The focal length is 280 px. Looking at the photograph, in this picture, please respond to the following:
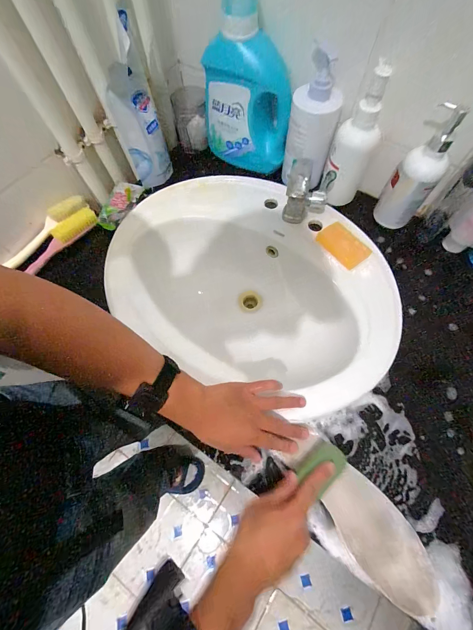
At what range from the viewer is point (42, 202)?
21.60 inches

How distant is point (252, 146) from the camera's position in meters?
0.56

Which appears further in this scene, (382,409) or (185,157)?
(185,157)

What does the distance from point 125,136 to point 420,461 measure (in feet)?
2.49

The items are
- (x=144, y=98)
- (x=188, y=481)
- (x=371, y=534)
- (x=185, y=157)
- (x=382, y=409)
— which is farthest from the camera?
(x=188, y=481)

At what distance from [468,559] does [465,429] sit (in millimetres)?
159

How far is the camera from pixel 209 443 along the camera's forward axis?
369 mm

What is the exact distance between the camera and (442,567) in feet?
1.14

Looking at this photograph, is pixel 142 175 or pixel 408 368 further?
pixel 142 175

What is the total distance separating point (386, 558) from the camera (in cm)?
35.4

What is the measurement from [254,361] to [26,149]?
1.848 feet

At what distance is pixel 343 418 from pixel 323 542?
160 mm

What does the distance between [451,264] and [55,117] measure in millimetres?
743

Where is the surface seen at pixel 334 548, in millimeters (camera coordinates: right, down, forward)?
(128, 305, 361)

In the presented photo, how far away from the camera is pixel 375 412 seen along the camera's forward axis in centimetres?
42.2

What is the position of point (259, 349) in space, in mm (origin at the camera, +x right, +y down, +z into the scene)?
(47, 70, 571)

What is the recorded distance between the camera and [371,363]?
442mm

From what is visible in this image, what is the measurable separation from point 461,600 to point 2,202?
0.93 meters

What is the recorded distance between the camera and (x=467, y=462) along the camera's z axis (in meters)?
0.40

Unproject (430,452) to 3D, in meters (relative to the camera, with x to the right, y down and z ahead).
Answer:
(0.280, 0.199, 0.401)

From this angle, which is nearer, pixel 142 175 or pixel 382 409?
pixel 382 409

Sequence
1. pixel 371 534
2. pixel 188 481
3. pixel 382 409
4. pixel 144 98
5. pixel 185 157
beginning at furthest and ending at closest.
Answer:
pixel 188 481 > pixel 185 157 > pixel 144 98 > pixel 382 409 > pixel 371 534

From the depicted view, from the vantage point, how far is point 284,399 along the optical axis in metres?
0.41
